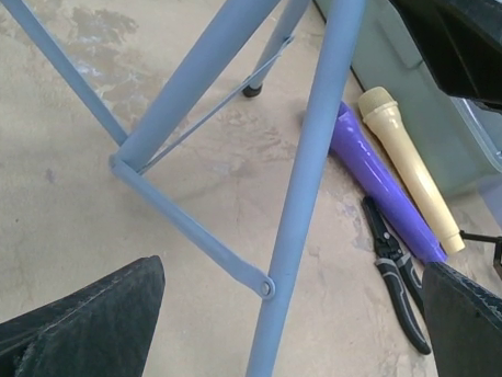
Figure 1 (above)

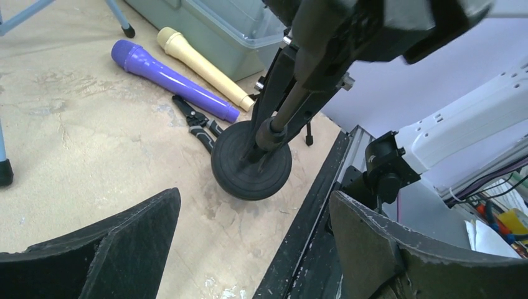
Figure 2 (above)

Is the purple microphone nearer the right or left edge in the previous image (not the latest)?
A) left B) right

B)

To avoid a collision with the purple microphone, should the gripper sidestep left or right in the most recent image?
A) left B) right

B)

